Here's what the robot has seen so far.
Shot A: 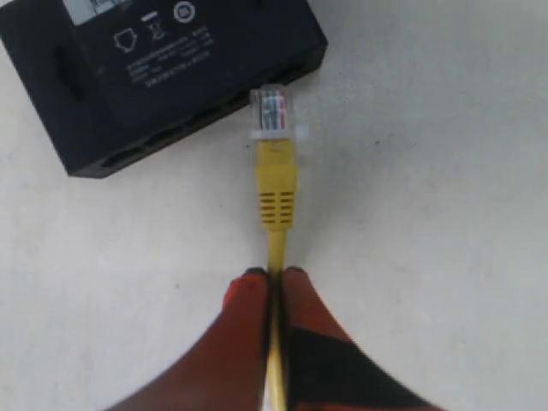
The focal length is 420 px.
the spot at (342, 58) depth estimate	13.9cm
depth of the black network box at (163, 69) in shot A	11.5cm
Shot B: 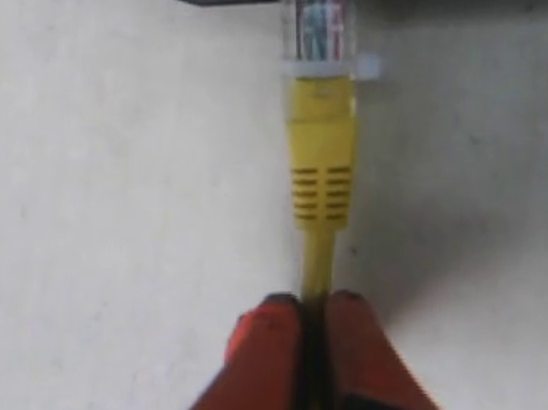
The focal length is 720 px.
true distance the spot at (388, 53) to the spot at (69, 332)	8.4cm
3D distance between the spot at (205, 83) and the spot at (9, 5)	4.3cm
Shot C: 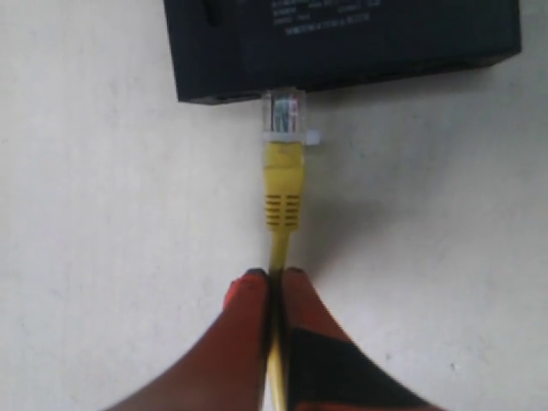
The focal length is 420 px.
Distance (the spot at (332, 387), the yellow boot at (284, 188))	5.4cm
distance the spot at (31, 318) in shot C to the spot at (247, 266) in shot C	8.9cm
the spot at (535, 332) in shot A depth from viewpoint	13.7cm
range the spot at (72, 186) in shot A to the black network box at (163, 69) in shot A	5.5cm
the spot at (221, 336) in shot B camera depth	14.2cm
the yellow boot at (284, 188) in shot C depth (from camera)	10.9cm
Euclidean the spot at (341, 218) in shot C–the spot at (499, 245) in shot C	4.3cm
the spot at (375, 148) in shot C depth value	12.2cm
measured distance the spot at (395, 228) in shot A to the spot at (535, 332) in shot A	5.5cm
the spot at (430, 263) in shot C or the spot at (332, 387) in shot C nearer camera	the spot at (332, 387) in shot C
